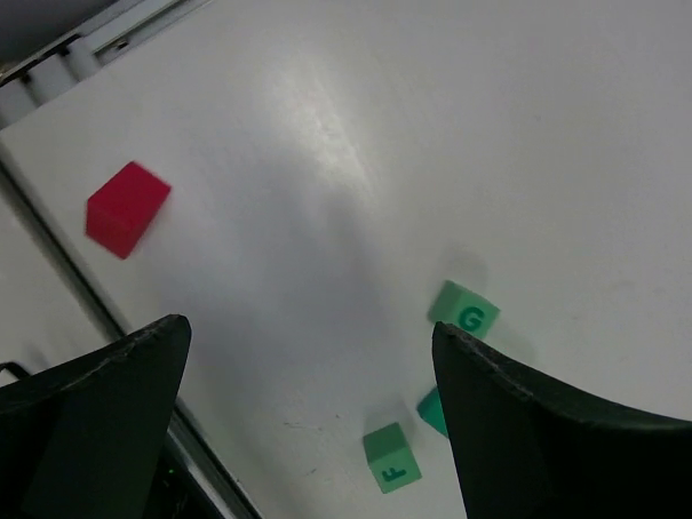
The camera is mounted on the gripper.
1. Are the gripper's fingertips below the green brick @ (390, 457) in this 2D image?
no
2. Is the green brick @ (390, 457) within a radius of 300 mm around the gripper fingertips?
yes
